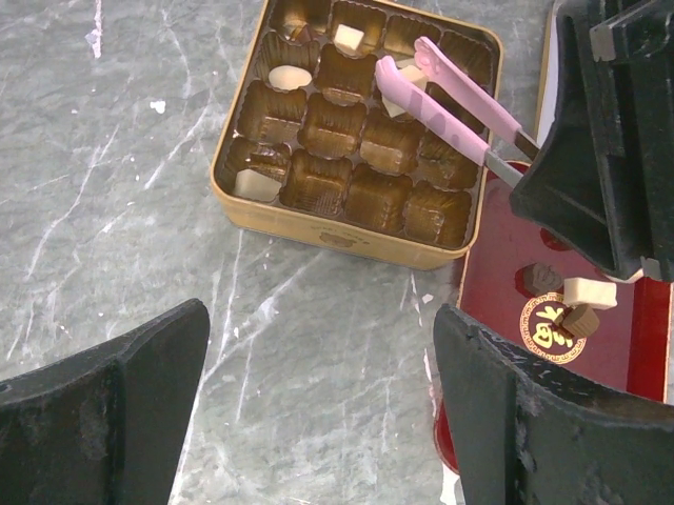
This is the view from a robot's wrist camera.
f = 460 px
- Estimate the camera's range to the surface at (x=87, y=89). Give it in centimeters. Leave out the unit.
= 35.8
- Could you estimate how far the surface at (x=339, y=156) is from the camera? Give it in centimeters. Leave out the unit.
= 34.9
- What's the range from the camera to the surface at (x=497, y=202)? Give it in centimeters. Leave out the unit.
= 37.3
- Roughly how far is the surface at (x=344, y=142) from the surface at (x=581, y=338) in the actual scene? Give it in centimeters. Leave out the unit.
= 23.4
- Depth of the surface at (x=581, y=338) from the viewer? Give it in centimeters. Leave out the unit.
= 34.3
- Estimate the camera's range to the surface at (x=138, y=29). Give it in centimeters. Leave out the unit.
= 37.4
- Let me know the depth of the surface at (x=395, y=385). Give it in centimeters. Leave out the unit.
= 33.1
